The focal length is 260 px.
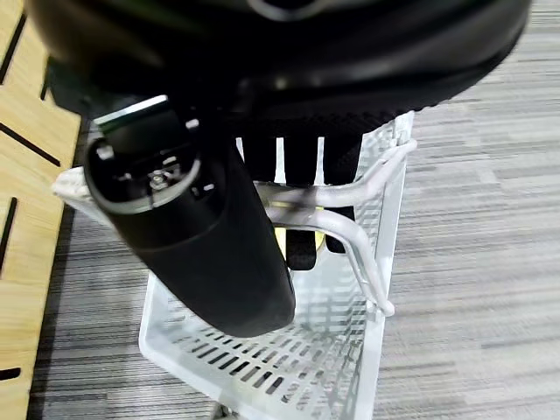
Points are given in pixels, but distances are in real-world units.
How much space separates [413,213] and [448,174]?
156 millimetres

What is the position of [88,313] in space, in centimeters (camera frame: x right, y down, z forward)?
(-44.5, 22.3, 61.5)

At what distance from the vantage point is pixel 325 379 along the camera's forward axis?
0.295 m

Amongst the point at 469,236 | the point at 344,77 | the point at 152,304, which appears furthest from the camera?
the point at 469,236

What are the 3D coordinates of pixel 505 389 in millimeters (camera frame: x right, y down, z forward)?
(449, 341, 514)

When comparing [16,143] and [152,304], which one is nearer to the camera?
[152,304]

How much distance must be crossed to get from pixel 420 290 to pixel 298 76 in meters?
0.655

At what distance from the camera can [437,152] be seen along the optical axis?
724 millimetres

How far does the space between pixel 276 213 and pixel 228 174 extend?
0.036m

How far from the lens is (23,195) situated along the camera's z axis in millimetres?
543

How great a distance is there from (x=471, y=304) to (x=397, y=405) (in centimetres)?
26.5

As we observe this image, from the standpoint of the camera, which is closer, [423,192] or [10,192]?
[10,192]

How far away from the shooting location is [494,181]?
2.238 feet

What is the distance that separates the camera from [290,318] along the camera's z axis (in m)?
0.112

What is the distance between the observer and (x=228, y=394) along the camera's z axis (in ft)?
0.873

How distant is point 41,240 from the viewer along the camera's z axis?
572 millimetres

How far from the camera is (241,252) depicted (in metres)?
0.074
